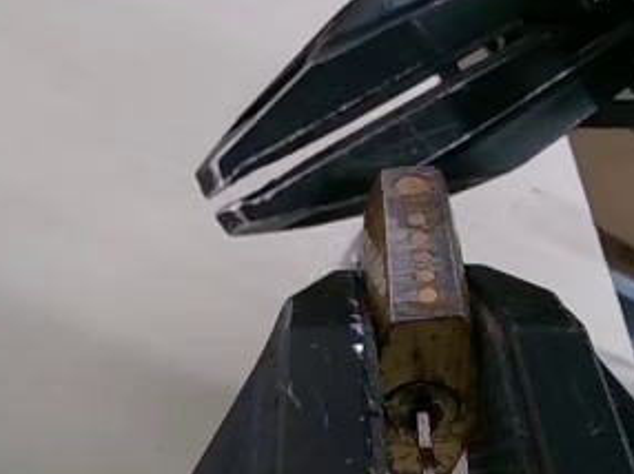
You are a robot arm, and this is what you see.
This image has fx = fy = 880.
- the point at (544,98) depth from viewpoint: 13.1 cm.
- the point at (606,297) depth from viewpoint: 41.4 cm.
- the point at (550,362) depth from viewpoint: 7.5 cm.
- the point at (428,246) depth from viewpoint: 9.5 cm.
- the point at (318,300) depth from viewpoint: 8.8 cm.
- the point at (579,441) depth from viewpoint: 6.6 cm.
